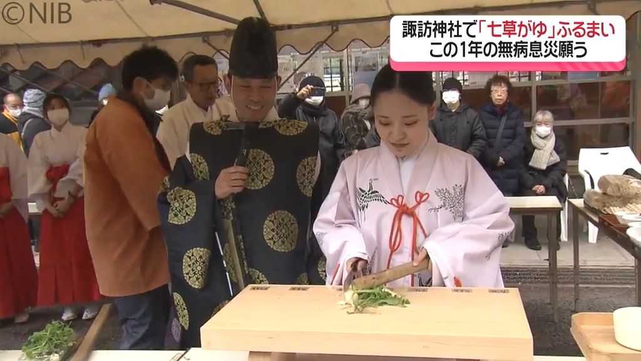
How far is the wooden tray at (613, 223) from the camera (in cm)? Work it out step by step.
Endpoints: (601, 213), (625, 233)
Physical size ≈ 14.7 cm
Size in the image = √((625 − 601)² + (233 − 213)²) = 31 px
Focal length ≈ 590 px
Depth = focal length × physical size / size in the image = 590 × 14.7 / 31 = 279.8 cm
